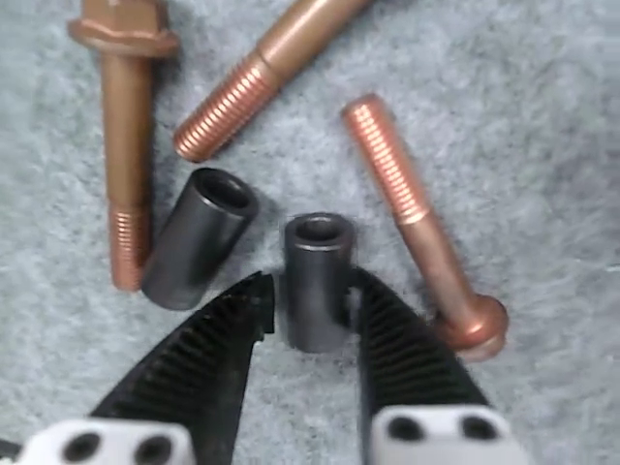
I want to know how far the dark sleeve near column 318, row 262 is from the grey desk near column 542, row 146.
5.6 centimeters.
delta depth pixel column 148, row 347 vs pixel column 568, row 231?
3.2 centimeters.
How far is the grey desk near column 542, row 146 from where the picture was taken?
9.7 centimeters.
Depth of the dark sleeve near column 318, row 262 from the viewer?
10.6 centimeters.
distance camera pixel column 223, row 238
10.1 centimeters.
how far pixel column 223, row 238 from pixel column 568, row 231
8.3 centimeters.
